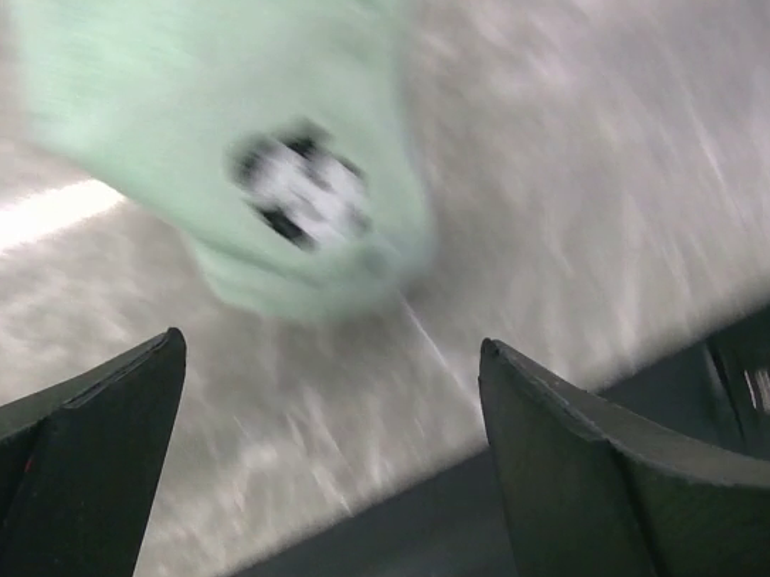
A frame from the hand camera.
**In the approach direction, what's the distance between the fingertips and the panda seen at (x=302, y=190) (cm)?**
About 13.0 cm.

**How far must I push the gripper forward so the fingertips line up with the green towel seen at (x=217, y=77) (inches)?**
About 6.4 in.

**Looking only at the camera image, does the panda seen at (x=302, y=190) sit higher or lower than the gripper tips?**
Higher.

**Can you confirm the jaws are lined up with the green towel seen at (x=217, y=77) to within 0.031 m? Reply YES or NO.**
NO.

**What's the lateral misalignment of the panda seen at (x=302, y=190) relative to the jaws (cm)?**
2.1 cm left.

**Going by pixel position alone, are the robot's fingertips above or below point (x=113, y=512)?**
Above.

